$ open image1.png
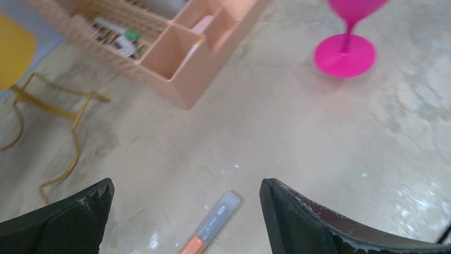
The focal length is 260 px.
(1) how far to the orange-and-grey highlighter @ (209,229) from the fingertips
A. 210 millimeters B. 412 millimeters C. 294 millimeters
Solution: A
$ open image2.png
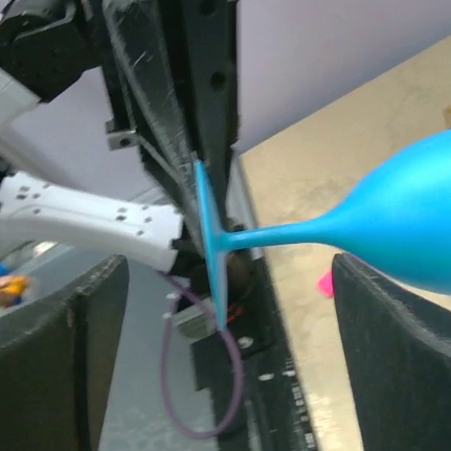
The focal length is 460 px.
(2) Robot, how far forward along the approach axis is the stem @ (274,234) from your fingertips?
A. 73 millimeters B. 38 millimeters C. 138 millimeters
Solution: B
